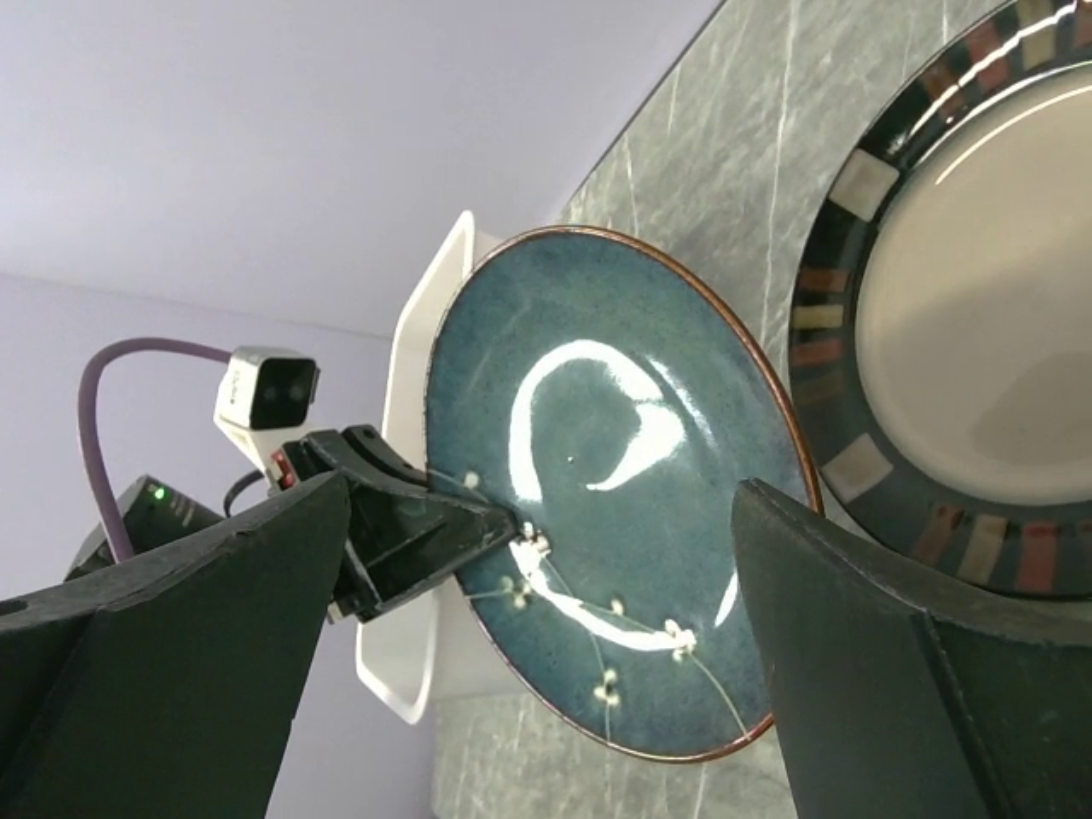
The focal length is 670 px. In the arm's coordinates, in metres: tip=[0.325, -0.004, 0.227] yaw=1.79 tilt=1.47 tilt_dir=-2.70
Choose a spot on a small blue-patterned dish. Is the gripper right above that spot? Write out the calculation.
Small blue-patterned dish: pixel (601, 400)
Spot straight below the gripper: (1060, 566)
Gap right in the picture ≈ -0.075 m
Gap up in the picture ≈ 0.069 m
Picture right, in the arm's axes = (cos(yaw), sin(yaw)) = (cos(1.79), sin(1.79)) = (-0.217, 0.976)
Picture up, in the arm's axes = (-sin(yaw), cos(yaw)) = (-0.976, -0.217)
Move = gap right · picture right + gap up · picture up = -0.075 · (-0.217, 0.976) + 0.069 · (-0.976, -0.217) = (-0.051, -0.088) m
New position = tip + move = (0.325, -0.004) + (-0.051, -0.088) = (0.274, -0.092) m
Distance to move = √((-0.051)² + (-0.088)²) = 0.102 m
Lined up (within 0.02 m)? 0.102 ≥ 0.02, so no
